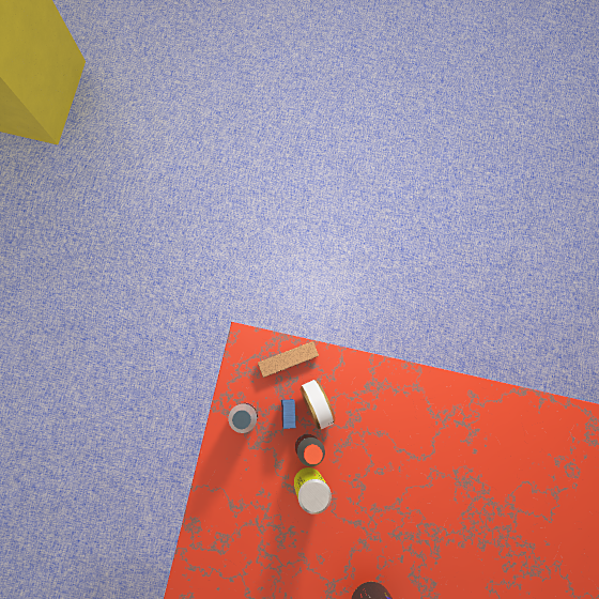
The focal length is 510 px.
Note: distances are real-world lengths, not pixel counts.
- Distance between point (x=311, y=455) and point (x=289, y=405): 96 millimetres
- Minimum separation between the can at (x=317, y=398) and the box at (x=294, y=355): 39 millimetres
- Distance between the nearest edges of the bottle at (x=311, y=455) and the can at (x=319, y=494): 12 millimetres
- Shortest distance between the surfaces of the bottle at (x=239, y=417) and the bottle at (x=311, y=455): 83 millimetres
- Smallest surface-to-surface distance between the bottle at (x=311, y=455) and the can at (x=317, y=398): 16 millimetres
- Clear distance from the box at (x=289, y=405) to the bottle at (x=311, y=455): 23 millimetres
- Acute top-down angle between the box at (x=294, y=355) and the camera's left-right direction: 21°
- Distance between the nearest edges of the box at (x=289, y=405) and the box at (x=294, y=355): 50 millimetres
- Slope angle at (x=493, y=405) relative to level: 0°
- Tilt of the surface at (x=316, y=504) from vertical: 90°
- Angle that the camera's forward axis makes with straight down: 11°
